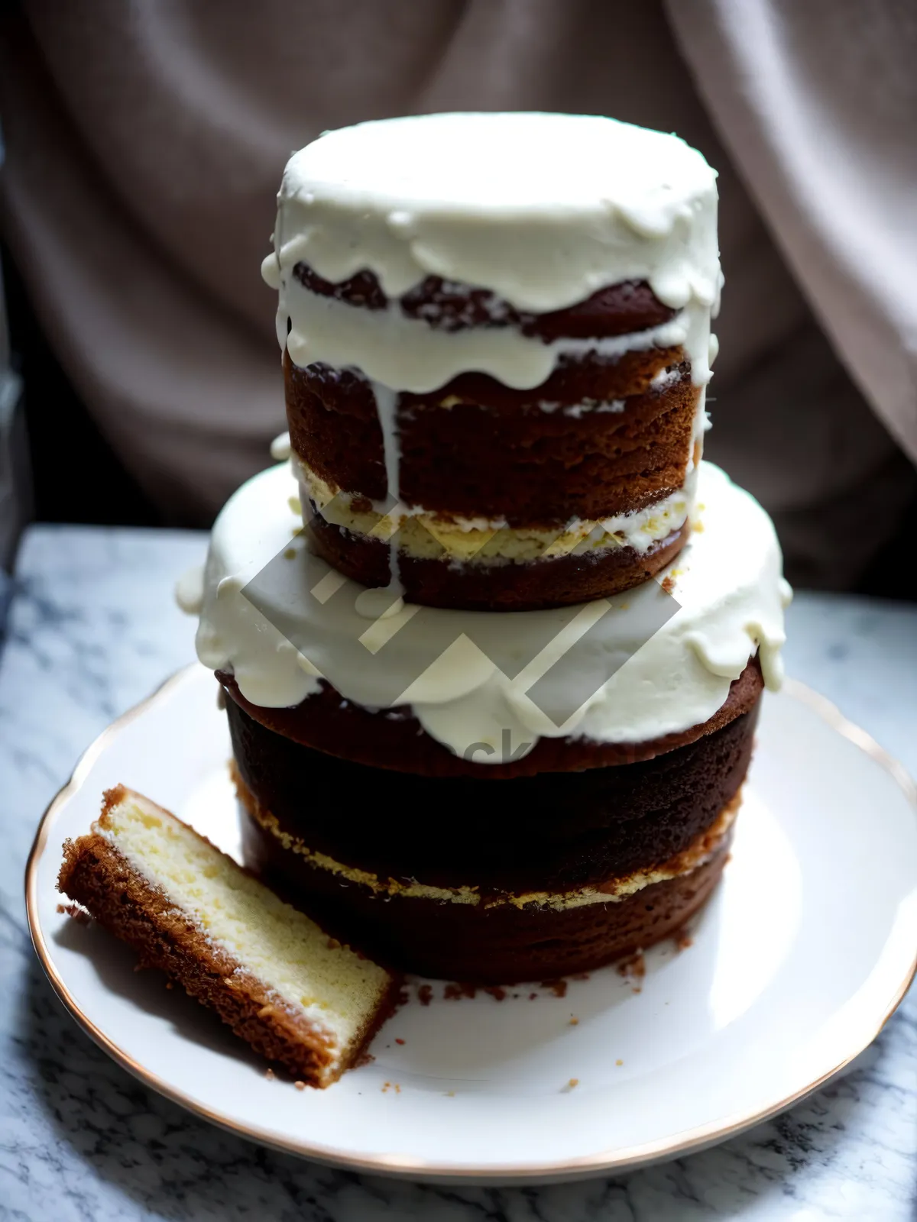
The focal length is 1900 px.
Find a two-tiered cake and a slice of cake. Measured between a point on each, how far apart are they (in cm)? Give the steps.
Two-tiered cake: at (492, 554), depth ≈ 48.4 cm
Slice of cake: at (226, 939), depth ≈ 51.6 cm
Gap in the image plane ≈ 12.6 cm
Depth gap = 51.6 - 48.4 = 3.2 cm
Straight-line distance = sqrt(gap in the image plane^2 + depth gap^2) = sqrt(12.6^2 + 3.2^2) = 13.0 cm
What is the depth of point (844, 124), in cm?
69.5
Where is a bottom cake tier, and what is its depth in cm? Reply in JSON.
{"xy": [494, 849], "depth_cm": 50.2}
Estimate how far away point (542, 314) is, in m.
0.454
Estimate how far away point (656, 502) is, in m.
0.499
